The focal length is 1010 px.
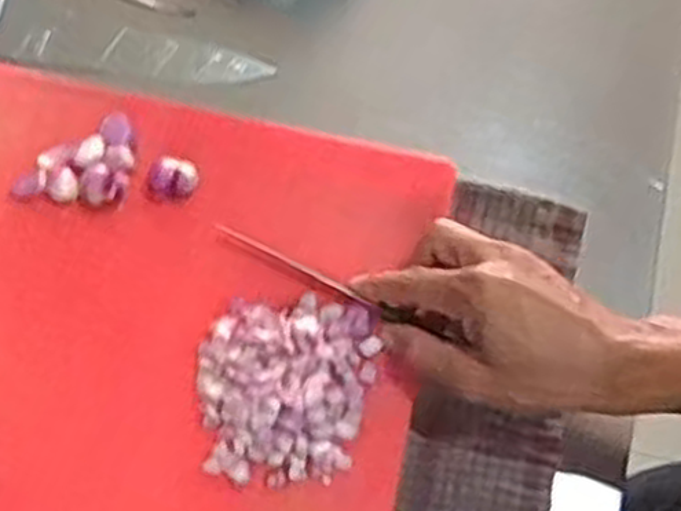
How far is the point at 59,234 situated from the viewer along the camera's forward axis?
614mm

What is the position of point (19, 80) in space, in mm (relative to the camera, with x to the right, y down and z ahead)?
(-209, -115, 650)

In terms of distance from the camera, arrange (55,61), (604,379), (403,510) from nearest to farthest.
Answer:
1. (604,379)
2. (403,510)
3. (55,61)

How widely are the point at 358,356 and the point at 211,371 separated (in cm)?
8.7

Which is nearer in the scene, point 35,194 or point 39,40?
point 35,194

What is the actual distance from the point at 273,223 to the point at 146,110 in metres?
0.110

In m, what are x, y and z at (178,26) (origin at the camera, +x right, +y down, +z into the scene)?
(-0.112, -0.156, 0.698)

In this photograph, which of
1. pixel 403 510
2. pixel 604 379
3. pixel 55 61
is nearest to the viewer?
pixel 604 379

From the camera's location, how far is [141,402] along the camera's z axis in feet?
1.921

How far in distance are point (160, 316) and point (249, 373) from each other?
0.070 metres

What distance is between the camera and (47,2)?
698mm

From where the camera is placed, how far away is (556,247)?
0.658m

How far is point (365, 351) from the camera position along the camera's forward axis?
60.2 centimetres

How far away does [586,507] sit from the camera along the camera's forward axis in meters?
0.606

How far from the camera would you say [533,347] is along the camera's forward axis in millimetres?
539

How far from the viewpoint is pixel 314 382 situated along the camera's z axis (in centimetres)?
57.6

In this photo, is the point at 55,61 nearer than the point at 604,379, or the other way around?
the point at 604,379

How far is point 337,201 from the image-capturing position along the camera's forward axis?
63.6 cm

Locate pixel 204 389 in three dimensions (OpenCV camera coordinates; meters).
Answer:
(-0.079, 0.078, 0.583)

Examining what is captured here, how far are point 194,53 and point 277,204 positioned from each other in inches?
5.38

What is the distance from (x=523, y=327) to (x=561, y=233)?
0.143m

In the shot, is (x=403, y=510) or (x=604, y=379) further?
(x=403, y=510)

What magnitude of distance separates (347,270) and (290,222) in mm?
46
